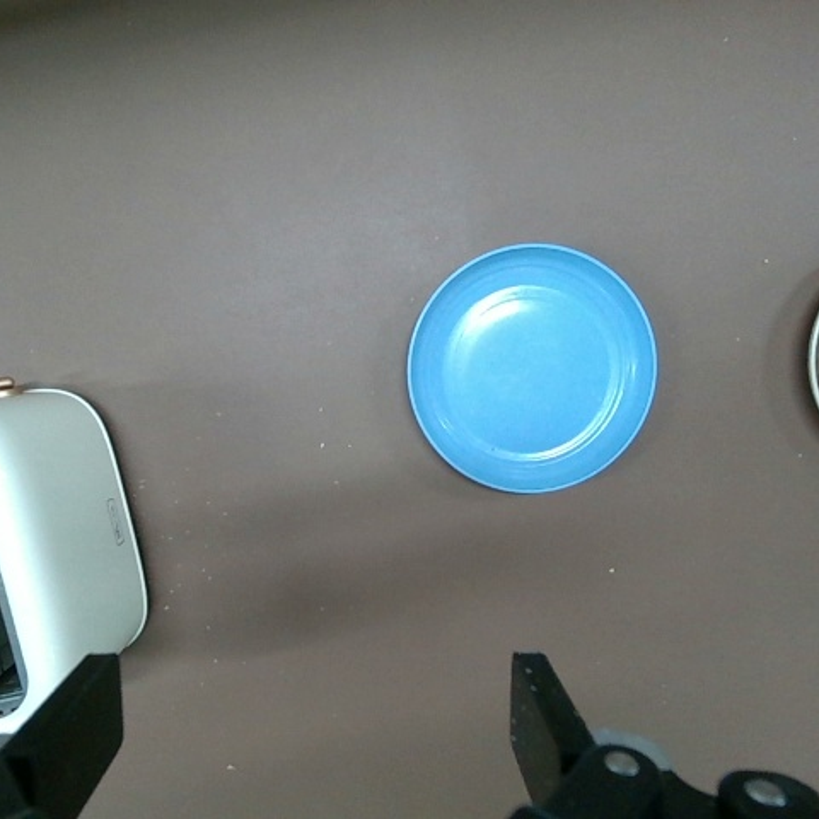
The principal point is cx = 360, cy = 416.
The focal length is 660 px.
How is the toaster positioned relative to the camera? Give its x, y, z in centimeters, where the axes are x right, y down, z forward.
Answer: (-22.1, 4.0, 40.5)
